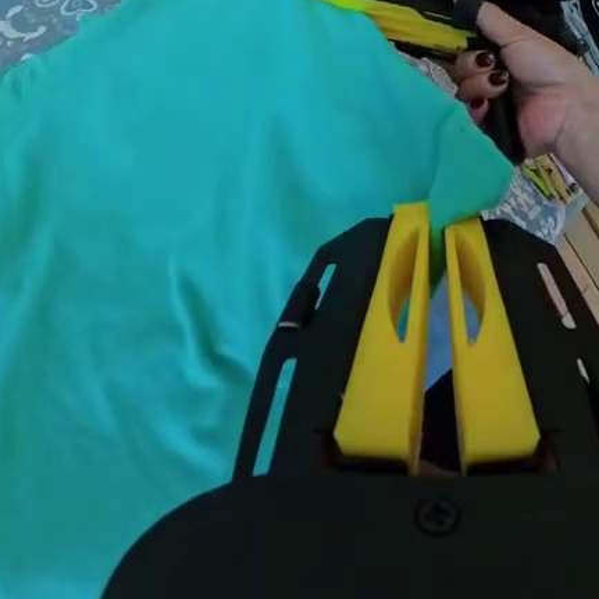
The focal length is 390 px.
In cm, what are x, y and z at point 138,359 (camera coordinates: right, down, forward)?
(-12.7, 4.9, 30.6)

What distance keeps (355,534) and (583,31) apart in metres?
1.172

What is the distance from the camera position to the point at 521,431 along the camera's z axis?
6.1 centimetres

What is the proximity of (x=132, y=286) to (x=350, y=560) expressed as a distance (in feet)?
0.996

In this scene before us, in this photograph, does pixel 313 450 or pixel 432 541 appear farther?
pixel 313 450

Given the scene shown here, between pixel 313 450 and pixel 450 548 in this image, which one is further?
pixel 313 450

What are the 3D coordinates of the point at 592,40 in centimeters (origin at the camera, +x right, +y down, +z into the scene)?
(72.9, -67.1, 65.4)

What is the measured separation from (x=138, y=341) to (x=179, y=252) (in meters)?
0.077

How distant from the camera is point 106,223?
1.022 ft

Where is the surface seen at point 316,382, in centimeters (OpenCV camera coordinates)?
(0.3, 1.7, 8.0)

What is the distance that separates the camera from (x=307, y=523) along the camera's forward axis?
57mm

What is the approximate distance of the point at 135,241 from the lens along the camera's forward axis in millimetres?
321

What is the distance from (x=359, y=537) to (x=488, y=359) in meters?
0.042

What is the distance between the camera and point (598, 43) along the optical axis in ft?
2.153

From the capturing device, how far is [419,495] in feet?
0.179

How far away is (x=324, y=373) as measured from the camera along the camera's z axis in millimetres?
81

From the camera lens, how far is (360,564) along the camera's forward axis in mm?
51

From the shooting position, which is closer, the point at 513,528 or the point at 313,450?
the point at 513,528

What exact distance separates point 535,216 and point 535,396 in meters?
0.582

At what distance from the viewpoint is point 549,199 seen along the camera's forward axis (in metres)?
0.551
